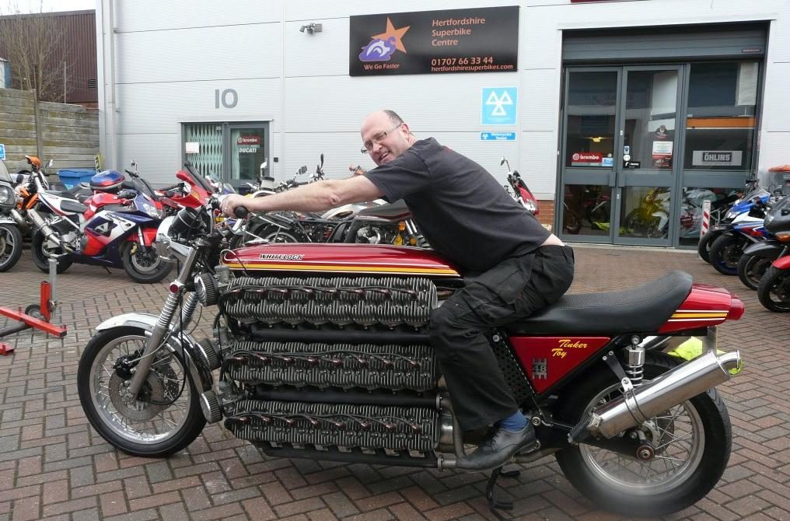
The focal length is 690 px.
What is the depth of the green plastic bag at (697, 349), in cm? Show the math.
Opposite edges: (674, 348), (742, 369)
Actual span ≈ 36.1 cm
Span in the image = √((742 - 674)² + (369 - 348)²) = 71 px
Distance from the camera = focal length × actual span / span in the image = 690 × 36.1 / 71 = 350.8 cm
